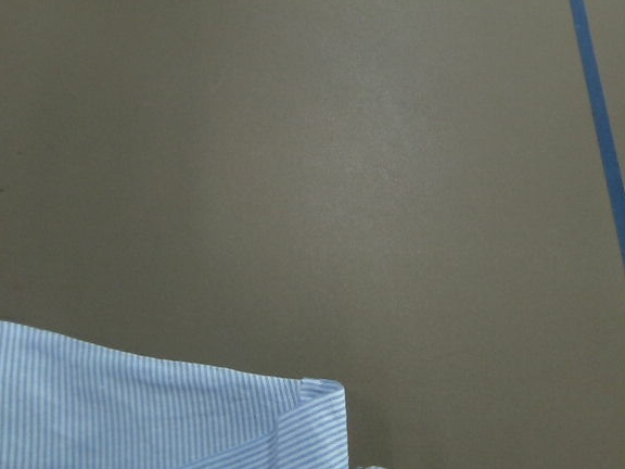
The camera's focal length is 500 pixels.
What's the camera's distance to the surface at <316, 309>? (in centimetres)

approx. 24.1 cm

What's the depth of the surface at <331, 46> in this frame? (in centimetres)

approx. 29.5 cm

So how far away from us is the surface at <619, 357> in this picture? (in centimetres)

approx. 24.8 cm

What is the distance between the surface at <331, 46> and the surface at <263, 294>, measured point to point? (in centimetres)

approx. 15.4 cm

Looking at this photo, what's the depth of the surface at <263, 294>? (in centimetres)

approx. 24.0 cm

Distance of the surface at <16, 76> from the lens? (in centimetres)

approx. 26.8 cm

What depth does the camera see the surface at <67, 55> at? (in centimetres)

approx. 27.5 cm

